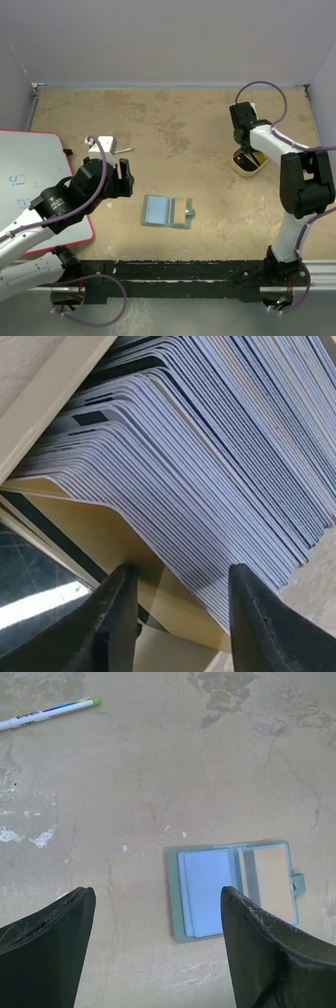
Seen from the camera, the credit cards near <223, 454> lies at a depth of 5.7 inches.
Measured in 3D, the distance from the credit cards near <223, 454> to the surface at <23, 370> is 2.8 inches.
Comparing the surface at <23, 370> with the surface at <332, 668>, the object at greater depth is the surface at <23, 370>.
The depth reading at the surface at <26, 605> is 7.2 inches.
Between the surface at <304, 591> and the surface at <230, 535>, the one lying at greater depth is the surface at <304, 591>.
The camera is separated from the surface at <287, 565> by 6.4 inches.
